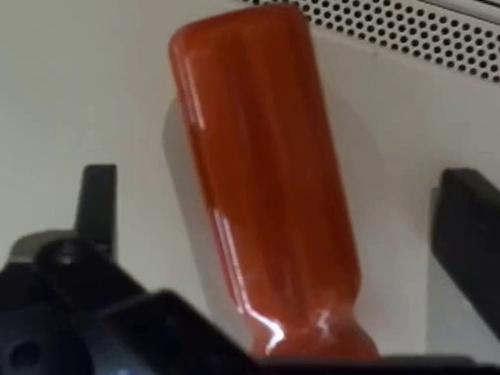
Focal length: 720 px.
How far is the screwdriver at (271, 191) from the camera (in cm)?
14.6
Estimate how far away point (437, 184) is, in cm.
15.5
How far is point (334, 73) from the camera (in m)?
0.157
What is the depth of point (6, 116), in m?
0.176
